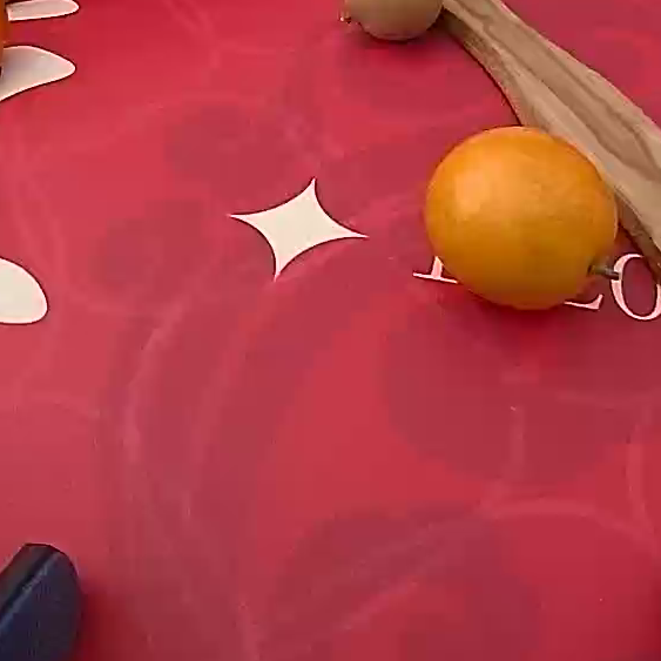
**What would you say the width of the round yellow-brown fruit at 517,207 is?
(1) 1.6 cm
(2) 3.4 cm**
2

